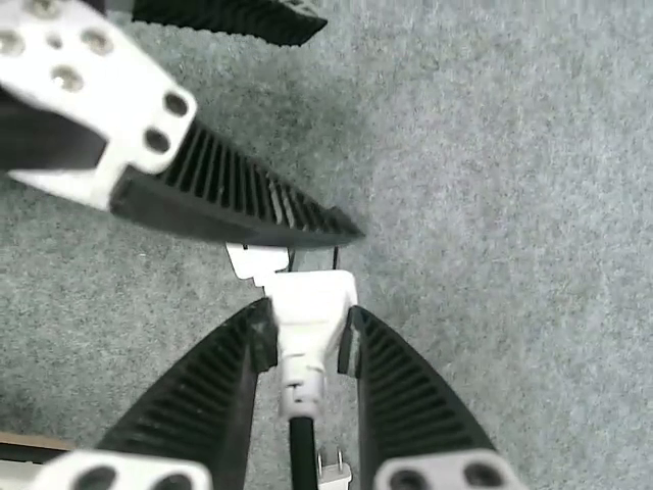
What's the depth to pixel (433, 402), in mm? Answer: 93 mm.
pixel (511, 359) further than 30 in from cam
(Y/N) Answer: N.
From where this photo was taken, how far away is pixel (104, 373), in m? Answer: 0.250 m.
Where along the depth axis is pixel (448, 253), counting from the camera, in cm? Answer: 28.5 cm.
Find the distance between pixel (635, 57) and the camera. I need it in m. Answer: 0.293 m.
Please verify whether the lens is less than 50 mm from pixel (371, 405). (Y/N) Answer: N.
